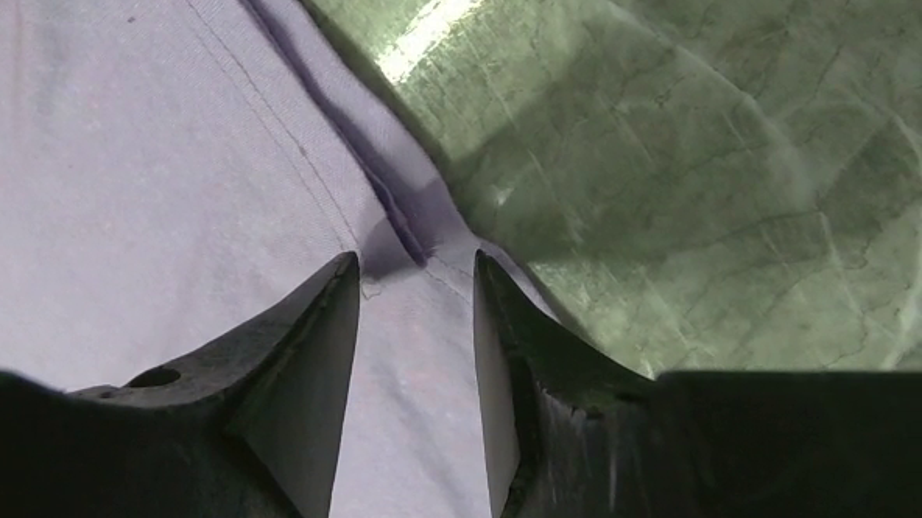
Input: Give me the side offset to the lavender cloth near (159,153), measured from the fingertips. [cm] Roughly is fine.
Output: left: 8
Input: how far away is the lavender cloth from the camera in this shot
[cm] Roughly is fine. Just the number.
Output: 18
